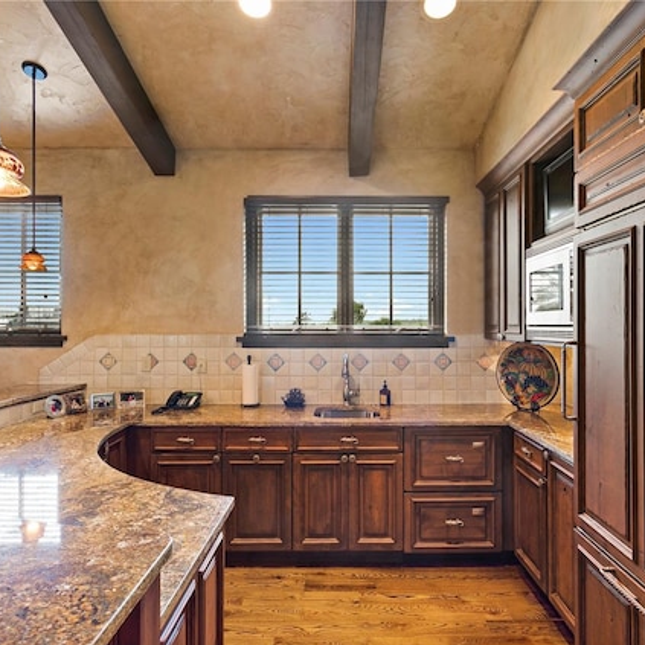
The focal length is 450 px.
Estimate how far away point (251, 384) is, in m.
3.26
